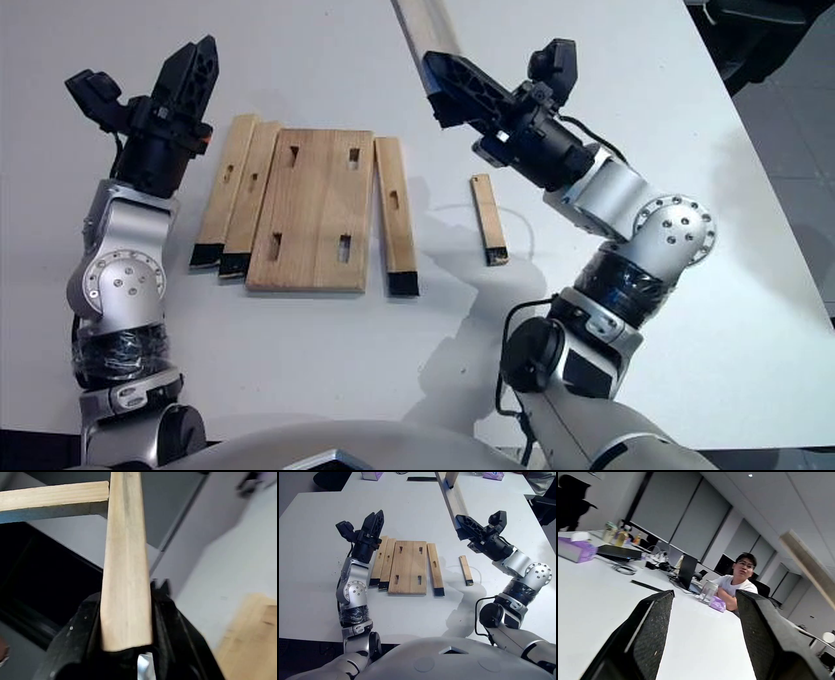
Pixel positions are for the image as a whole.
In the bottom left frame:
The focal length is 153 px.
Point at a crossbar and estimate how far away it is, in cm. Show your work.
Location: (40, 499)
Opposite edges: (40, 486), (43, 518)
Size in pixels = sqrt((43 - 40)^2 + (518 - 486)^2) = 32 px
Actual size: about 2.6 cm
Distance = focal length * actual size / size in pixels = 153 * 2.6 / 32 = 12.4 cm
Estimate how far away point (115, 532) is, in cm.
9.0
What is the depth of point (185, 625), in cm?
5.8
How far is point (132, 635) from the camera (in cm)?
6.2
